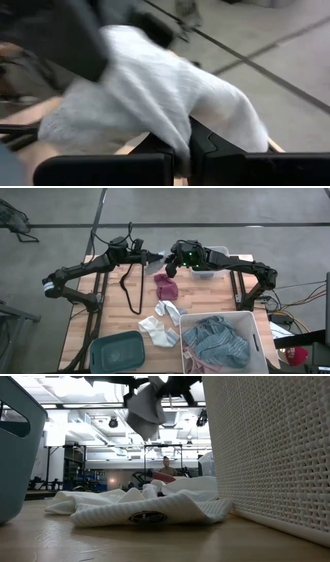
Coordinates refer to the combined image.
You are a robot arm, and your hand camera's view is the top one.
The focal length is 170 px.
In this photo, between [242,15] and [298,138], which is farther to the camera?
[242,15]

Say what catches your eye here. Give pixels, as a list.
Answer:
- grey cloth (177,136)

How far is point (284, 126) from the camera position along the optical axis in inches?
51.40

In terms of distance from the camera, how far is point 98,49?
67 mm

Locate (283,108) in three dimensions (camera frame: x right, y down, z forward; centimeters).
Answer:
(101.1, 13.5, 141.5)

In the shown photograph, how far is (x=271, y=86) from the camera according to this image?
159.3 cm

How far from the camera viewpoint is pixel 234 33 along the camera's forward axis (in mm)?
2337

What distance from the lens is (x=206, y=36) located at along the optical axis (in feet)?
7.899

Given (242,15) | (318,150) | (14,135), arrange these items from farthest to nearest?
(242,15) → (318,150) → (14,135)

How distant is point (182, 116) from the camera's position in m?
0.081

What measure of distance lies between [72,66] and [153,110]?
0.130 ft

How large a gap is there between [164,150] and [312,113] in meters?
1.753

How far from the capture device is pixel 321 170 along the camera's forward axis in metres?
0.035

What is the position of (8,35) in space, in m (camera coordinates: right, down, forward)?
(-0.079, -0.029, 0.084)

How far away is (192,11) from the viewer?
7.617ft

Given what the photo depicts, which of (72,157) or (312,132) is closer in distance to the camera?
(72,157)

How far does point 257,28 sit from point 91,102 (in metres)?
2.765

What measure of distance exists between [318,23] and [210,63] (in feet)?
5.119
